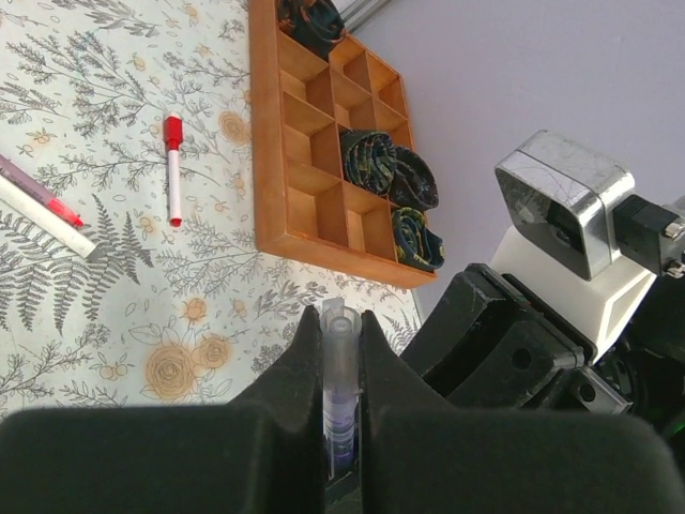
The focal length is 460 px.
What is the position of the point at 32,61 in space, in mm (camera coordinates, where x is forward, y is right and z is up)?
(359, -239, 151)

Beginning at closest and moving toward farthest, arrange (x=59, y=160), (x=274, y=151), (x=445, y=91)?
1. (x=59, y=160)
2. (x=274, y=151)
3. (x=445, y=91)

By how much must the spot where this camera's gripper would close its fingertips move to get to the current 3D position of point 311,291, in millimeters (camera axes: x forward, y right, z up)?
(354, -34, -18)

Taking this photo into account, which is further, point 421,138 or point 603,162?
point 421,138

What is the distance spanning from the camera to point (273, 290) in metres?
0.464

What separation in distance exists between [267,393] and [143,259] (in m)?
0.328

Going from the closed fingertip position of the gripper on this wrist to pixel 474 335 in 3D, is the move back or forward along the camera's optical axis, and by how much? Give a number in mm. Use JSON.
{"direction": "forward", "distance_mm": 28}

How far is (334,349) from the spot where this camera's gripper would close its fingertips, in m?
0.034

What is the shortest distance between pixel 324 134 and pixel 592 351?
452 mm

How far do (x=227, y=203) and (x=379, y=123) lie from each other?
1.045ft

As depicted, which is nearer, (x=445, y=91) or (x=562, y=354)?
(x=562, y=354)

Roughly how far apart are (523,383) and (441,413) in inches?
5.28

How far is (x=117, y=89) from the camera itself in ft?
1.332

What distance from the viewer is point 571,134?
0.581 meters

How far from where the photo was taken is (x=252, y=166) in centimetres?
49.7

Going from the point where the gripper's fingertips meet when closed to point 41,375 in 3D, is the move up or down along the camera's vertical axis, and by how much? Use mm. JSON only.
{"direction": "down", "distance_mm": 56}

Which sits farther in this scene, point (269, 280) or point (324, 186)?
point (324, 186)

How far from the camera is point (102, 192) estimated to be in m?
0.367

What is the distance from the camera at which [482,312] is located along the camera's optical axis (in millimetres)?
173

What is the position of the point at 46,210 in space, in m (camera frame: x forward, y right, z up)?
(0.322, -0.206, 0.032)

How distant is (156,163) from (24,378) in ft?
0.666

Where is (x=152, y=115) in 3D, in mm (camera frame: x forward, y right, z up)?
(425, -174, 130)

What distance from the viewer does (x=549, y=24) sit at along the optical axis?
59.1 cm

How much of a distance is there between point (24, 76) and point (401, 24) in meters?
0.556

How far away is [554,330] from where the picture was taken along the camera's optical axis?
0.164 m

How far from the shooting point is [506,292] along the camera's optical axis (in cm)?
17.9

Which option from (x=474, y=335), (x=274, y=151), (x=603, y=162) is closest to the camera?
(x=603, y=162)
